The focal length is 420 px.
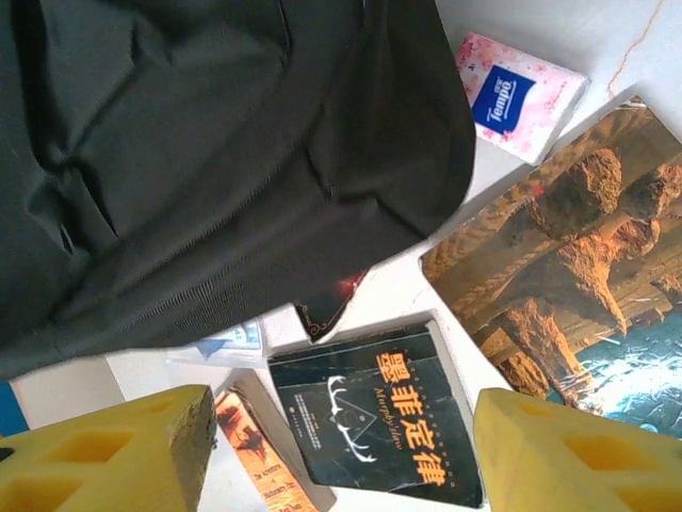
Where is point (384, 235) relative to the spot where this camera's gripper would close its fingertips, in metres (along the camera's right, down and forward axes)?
(0.019, -0.043, 0.093)

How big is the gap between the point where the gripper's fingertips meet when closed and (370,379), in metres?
0.290

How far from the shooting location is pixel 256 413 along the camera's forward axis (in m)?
0.473

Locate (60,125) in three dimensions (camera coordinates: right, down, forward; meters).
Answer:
(-0.150, -0.070, 0.224)

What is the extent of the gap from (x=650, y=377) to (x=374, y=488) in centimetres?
26.2

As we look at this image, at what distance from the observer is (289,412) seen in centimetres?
45.2

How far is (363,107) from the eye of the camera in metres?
0.169

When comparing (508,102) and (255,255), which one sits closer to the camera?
(255,255)

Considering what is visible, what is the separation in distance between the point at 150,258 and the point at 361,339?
0.224 metres

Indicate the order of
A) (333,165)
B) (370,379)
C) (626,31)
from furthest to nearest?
(370,379) > (626,31) > (333,165)

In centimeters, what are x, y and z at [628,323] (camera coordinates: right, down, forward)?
(17.2, 4.0, 24.6)

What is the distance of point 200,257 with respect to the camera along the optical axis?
17.4 cm

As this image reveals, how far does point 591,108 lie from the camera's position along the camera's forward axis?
239mm

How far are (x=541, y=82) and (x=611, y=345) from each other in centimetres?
16.2

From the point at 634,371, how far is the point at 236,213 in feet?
0.820

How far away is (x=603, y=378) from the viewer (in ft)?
0.854

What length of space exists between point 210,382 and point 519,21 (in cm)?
52.2

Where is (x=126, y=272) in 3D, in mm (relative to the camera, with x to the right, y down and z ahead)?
(-98, 8, 192)

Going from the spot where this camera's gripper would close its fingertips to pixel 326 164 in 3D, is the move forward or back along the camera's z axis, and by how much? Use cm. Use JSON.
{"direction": "forward", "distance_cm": 6.6}

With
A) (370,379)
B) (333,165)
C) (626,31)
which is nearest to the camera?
(333,165)

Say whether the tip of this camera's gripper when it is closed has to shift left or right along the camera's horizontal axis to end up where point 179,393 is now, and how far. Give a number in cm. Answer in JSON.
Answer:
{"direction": "left", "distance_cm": 3.4}

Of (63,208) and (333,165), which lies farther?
(63,208)

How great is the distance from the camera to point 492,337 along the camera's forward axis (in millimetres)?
285

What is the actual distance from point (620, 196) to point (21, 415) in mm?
891

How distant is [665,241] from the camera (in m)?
0.228

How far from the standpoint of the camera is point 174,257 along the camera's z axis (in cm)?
18.1

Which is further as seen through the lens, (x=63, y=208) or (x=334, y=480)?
(x=334, y=480)
